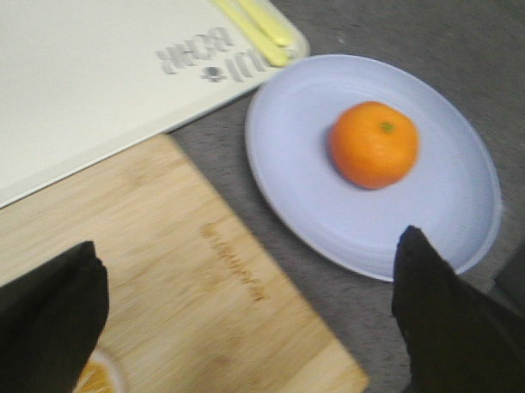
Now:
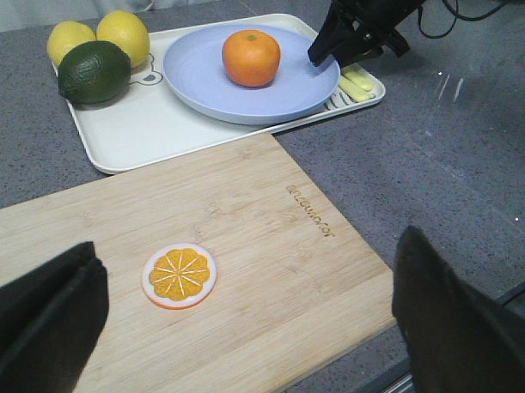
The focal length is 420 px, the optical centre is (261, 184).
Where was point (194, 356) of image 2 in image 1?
out of view
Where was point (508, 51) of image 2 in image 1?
out of view
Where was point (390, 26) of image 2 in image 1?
out of view
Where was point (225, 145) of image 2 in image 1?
[107, 163]
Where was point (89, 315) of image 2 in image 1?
on the gripper
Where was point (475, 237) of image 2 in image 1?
hidden
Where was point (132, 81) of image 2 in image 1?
out of view
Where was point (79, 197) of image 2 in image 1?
out of view
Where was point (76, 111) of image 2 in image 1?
out of view
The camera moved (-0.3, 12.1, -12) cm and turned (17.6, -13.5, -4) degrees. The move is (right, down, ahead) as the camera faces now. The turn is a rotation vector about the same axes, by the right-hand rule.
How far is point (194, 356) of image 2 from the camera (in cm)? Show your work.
Same point in image 1: out of view, so can't triangulate
Depth ≈ 29.0 cm
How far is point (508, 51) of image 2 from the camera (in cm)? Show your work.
Same point in image 1: out of view, so can't triangulate
Depth ≈ 65.8 cm
